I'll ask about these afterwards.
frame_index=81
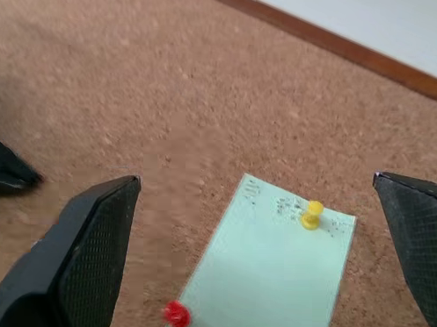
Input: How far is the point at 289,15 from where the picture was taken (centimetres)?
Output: Roughly 23.9 cm.
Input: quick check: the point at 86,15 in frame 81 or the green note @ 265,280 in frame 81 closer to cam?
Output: The green note @ 265,280 in frame 81.
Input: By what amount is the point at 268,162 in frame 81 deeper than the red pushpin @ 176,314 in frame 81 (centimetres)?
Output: Roughly 4.4 cm.
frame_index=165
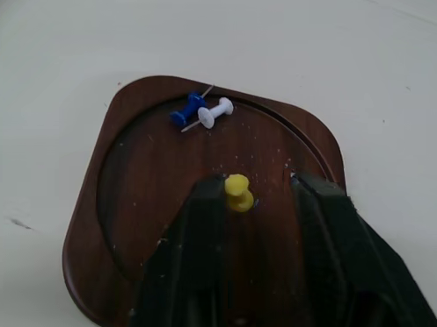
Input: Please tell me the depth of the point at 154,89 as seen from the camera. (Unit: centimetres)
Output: Roughly 13.3 cm.
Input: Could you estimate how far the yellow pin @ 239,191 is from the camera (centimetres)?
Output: Roughly 11.1 cm.
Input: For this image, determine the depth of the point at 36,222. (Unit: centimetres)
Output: Roughly 10.6 cm.
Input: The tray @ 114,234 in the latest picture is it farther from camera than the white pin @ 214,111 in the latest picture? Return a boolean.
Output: False
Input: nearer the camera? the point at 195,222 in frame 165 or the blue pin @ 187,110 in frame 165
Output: The point at 195,222 in frame 165.
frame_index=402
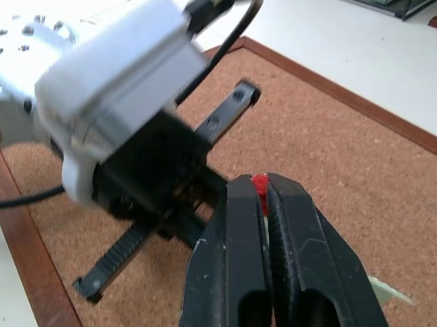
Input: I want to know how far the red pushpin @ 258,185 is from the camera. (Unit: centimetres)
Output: Roughly 8.7 cm.
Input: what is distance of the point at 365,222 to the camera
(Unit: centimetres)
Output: Roughly 21.7 cm.
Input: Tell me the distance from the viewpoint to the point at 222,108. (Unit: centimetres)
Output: Roughly 16.7 cm.
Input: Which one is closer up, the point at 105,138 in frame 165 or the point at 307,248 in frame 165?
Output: The point at 307,248 in frame 165.
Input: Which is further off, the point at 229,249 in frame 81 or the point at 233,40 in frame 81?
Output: The point at 233,40 in frame 81.
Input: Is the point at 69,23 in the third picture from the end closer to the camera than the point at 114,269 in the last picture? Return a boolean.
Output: False
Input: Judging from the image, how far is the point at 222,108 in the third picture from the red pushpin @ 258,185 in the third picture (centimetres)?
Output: Roughly 8.6 cm.
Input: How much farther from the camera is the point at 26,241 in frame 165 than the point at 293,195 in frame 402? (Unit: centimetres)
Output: 2.5 cm.
